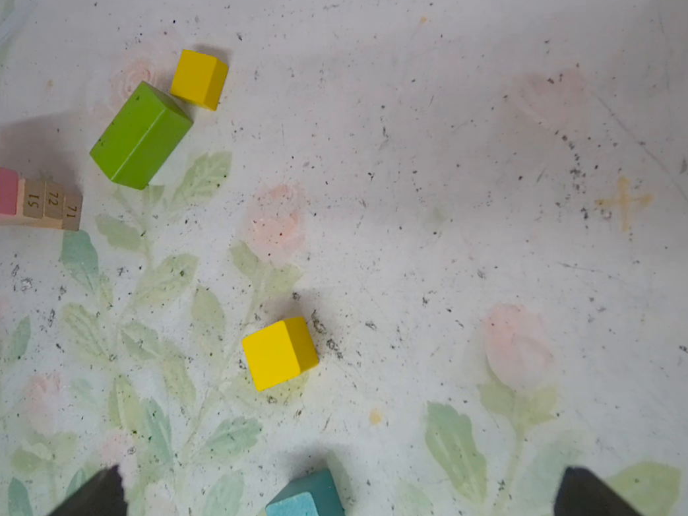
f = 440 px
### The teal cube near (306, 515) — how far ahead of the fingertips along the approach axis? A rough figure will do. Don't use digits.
Eighty-eight millimetres.

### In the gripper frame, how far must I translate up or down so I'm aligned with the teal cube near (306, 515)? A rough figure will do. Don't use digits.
One hundred forty millimetres down.

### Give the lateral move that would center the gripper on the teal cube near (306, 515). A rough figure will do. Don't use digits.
Seventeen millimetres left.

